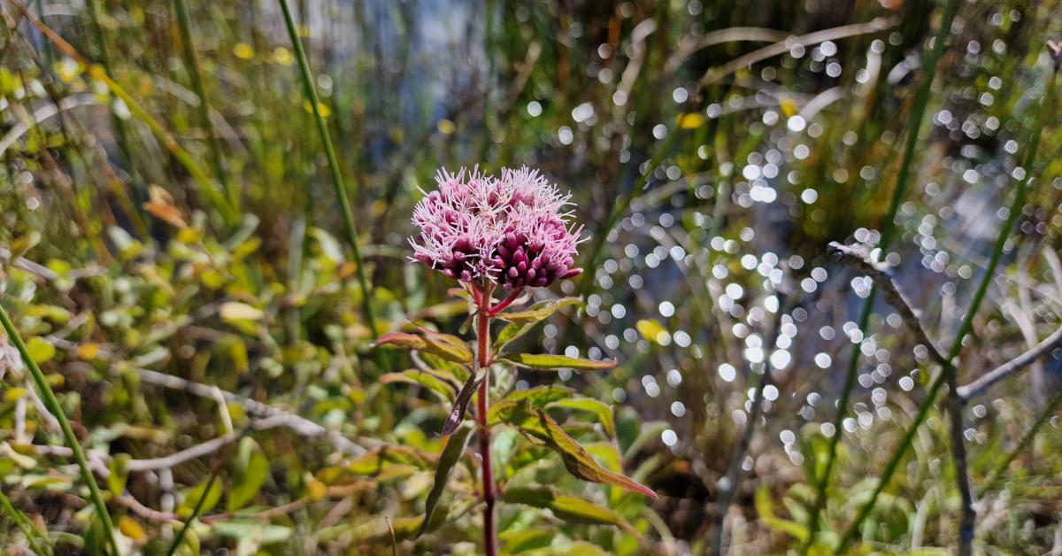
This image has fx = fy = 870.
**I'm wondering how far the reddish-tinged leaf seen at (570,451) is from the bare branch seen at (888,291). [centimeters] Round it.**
About 13 centimeters apart.

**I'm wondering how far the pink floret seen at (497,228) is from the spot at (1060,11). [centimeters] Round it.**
About 35 centimeters apart.

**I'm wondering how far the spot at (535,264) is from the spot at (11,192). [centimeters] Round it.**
About 30 centimeters apart.

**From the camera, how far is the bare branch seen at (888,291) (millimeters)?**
Roughly 301 millimeters.

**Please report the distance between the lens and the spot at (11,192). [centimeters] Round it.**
Its depth is about 42 centimeters.

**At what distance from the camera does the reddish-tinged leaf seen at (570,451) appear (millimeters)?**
Its depth is about 267 millimeters.

